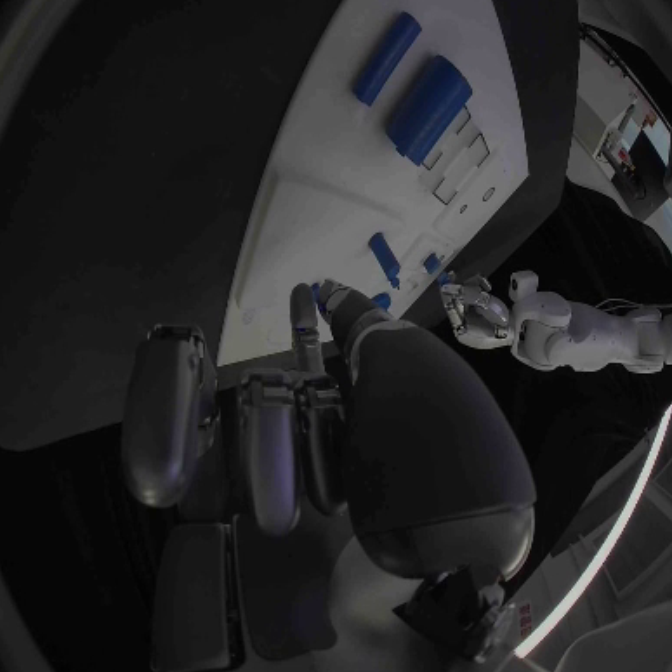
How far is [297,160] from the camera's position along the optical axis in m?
0.140

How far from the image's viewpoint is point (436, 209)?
0.251 metres

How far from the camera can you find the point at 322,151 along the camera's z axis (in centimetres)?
14.2

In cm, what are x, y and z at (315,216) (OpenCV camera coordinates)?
(-1.6, -7.2, 16.8)

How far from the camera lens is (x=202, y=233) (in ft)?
0.496

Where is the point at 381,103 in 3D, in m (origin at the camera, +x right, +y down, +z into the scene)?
(0.029, -0.129, 0.129)

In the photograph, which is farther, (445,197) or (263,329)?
(263,329)

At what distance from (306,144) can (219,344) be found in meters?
0.198

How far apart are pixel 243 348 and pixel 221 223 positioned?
0.499ft

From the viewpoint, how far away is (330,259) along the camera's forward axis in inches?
8.49

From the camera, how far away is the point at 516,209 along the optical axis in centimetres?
36.7

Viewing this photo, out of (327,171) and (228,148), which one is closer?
(228,148)

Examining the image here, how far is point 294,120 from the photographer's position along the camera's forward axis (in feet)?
0.393

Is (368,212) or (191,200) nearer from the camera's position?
(191,200)

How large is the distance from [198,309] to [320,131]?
164 mm

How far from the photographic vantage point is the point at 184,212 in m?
0.133

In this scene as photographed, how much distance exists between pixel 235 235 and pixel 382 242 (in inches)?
5.23

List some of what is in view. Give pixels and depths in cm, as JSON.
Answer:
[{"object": "cylinder", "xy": [429, 105], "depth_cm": 11.8}]
